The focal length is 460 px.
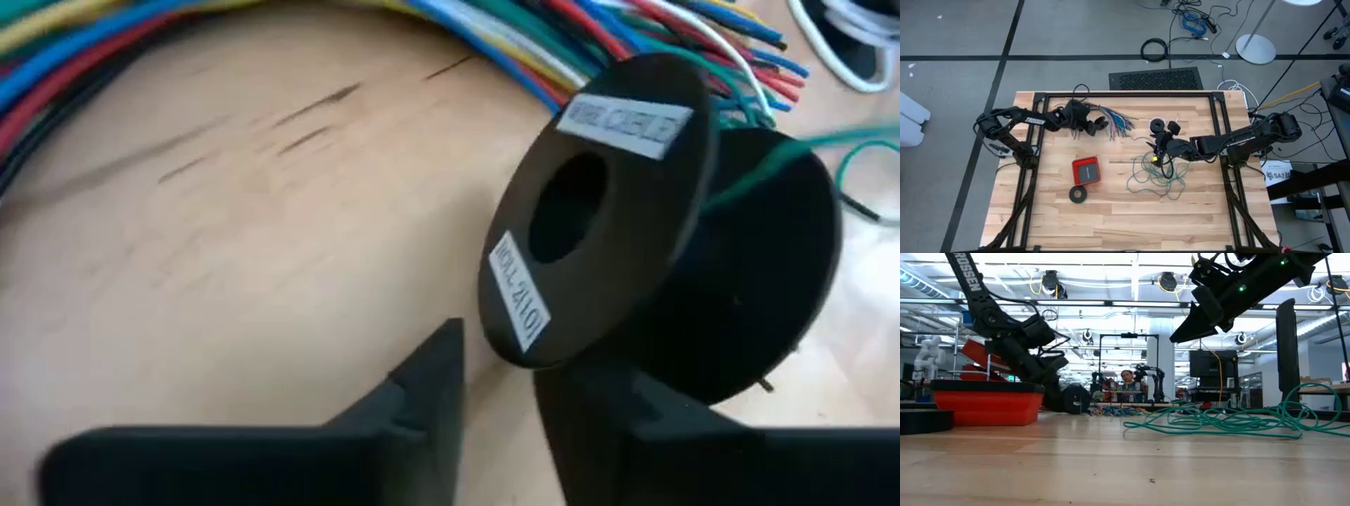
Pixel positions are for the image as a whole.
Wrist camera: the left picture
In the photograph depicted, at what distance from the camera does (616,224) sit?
71 millimetres

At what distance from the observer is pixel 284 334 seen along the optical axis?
9.4 cm

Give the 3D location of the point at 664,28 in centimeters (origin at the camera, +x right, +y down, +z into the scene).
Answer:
(7.2, -7.8, 15.5)

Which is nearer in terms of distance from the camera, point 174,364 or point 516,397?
point 174,364

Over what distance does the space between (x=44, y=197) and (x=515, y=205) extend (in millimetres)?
90

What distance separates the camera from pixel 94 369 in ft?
0.260

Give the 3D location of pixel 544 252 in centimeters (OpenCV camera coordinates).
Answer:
(1.8, -0.1, 8.9)

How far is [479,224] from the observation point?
0.398ft

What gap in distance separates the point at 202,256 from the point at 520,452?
8.5 cm

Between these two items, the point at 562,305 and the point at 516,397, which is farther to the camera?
the point at 516,397

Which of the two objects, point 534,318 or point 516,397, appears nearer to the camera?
point 534,318

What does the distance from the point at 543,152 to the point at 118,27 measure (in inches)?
3.37

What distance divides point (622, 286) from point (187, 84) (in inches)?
3.77

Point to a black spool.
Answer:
(598, 204)

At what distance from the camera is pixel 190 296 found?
0.088 m

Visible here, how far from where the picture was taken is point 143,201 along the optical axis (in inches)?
3.47

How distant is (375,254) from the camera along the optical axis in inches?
4.20

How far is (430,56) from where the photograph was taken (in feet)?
0.413
